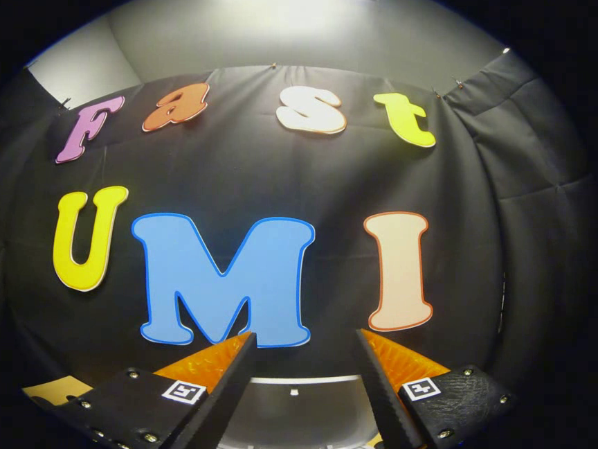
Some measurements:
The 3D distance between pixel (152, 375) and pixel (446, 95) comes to 104.7 centimeters.
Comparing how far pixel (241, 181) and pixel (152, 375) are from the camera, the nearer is pixel (152, 375).
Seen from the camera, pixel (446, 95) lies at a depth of 56.6 centimeters.
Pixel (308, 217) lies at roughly 41.3 centimeters from the camera.
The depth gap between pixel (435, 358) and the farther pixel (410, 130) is 16.5 centimeters.
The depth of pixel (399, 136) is 50.6 centimeters.
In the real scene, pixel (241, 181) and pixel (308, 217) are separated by 15.7 centimeters, point to point.
